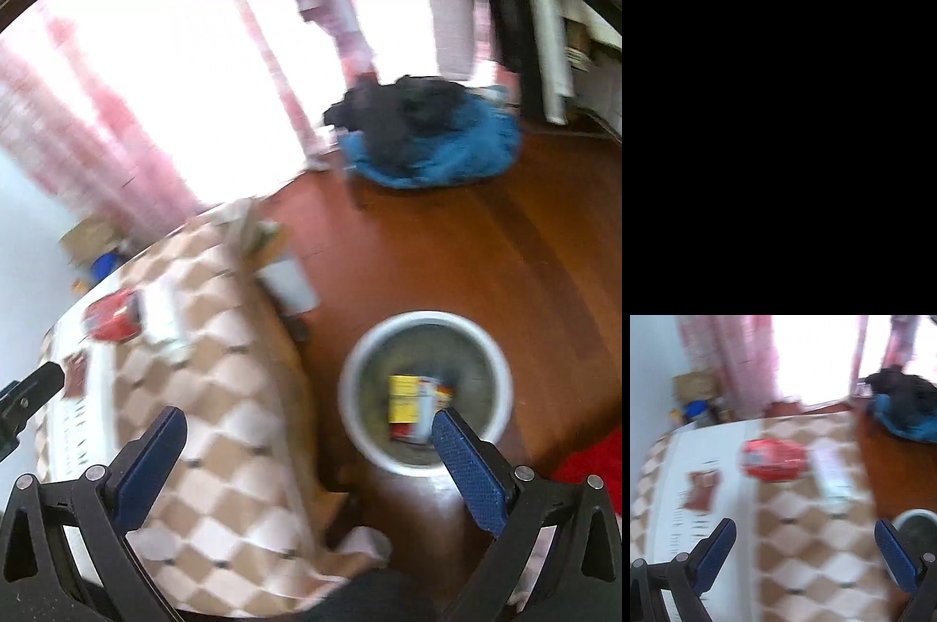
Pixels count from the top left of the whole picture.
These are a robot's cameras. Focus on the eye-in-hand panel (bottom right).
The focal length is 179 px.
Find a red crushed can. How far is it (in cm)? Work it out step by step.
Pixel: (774, 460)
Endpoints: (774, 438), (774, 482)
Size in the image = 482 - 438 = 44 px
Real size ≈ 7.6 cm
Depth = focal length × real size / size in the image = 179 × 7.6 / 44 = 30.9 cm
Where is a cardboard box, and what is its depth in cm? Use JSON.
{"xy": [695, 386], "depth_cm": 82.2}
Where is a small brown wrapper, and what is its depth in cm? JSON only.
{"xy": [703, 489], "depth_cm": 29.4}
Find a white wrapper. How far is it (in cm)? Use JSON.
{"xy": [834, 475], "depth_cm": 29.1}
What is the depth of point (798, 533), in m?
0.273
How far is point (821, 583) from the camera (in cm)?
23.0
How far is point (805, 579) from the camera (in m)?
0.234
